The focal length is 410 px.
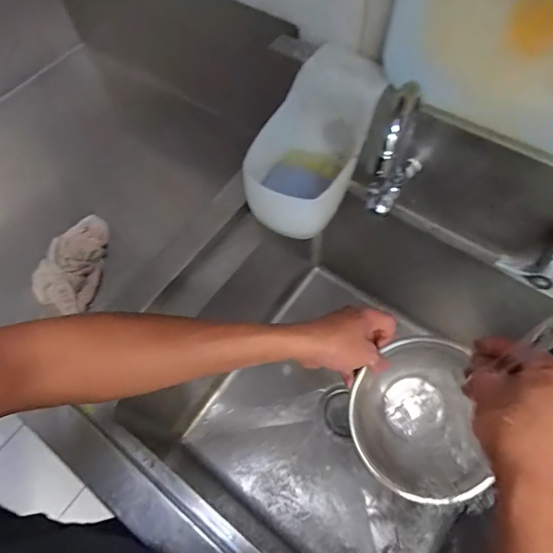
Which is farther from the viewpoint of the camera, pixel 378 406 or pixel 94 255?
pixel 94 255

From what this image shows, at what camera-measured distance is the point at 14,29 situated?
0.854 m

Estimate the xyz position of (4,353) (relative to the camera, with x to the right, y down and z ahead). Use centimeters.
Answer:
(-19.6, 5.6, 29.7)

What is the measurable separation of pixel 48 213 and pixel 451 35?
1.007 m

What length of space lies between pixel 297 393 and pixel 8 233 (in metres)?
0.802

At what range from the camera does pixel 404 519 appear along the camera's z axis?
2.331 ft

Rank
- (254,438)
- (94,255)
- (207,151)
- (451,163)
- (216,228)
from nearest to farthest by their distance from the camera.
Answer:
(451,163) < (216,228) < (94,255) < (254,438) < (207,151)

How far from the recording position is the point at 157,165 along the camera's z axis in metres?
1.097

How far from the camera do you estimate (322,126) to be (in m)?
0.595

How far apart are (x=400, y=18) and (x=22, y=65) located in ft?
2.781

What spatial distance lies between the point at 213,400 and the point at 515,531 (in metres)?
0.631

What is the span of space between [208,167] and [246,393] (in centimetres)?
60.3

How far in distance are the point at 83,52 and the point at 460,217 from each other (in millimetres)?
888

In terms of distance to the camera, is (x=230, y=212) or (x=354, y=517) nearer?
(x=230, y=212)

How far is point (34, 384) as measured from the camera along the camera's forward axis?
30.8 centimetres

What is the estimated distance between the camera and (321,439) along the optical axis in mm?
781

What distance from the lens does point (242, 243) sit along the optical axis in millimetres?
629

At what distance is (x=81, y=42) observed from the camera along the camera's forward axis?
3.020 ft

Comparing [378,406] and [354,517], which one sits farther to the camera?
[354,517]

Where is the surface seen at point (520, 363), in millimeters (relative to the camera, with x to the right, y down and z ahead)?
(185, 66, 312)

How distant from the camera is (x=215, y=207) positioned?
0.638m

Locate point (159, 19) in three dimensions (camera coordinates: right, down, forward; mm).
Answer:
(-236, -516, 827)

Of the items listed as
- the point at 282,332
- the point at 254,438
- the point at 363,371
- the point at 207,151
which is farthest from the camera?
the point at 207,151
